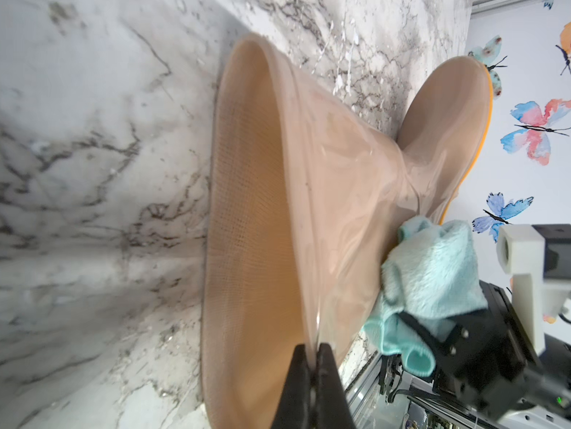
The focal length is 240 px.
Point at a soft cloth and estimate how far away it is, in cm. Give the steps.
Pixel: (430, 267)
Edge pixels: (401, 356), (464, 221)
Span in the image = sqrt((464 - 401)^2 + (356 - 221)^2) = 149 px
Physical span: about 12.9 cm
Distance from the camera = focal length * physical span / span in the image = 240 * 12.9 / 149 = 20.8 cm
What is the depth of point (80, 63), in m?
0.070
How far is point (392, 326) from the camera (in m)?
0.233
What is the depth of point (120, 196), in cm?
8.2
